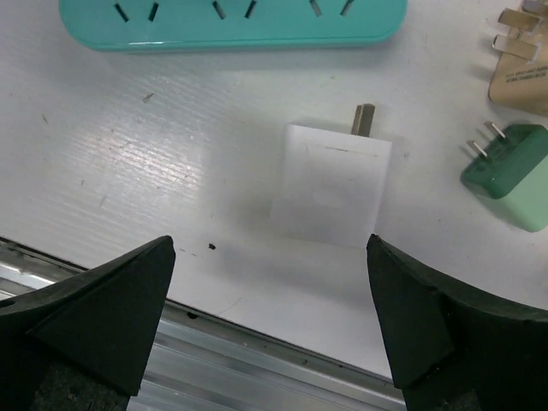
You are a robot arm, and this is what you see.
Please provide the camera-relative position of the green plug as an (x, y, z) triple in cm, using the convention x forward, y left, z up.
16.9, -11.5, 1.4
